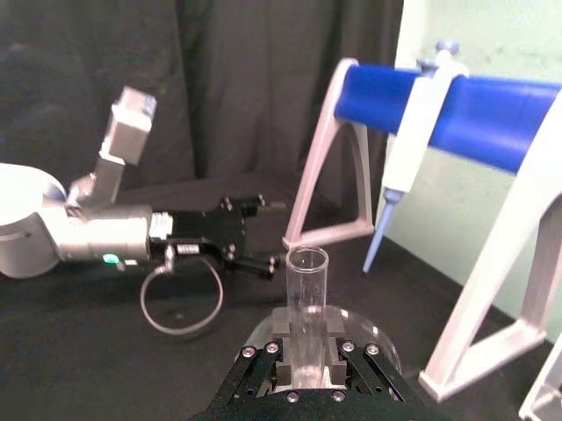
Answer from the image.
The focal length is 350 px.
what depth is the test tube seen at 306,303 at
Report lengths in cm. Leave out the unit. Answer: 13.9
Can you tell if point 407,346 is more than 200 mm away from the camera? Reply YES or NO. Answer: YES
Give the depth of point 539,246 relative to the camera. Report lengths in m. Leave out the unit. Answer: 0.322
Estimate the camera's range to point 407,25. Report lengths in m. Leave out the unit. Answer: 0.791
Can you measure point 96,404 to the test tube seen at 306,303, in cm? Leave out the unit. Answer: 27.5
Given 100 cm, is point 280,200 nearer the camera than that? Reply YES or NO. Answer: YES
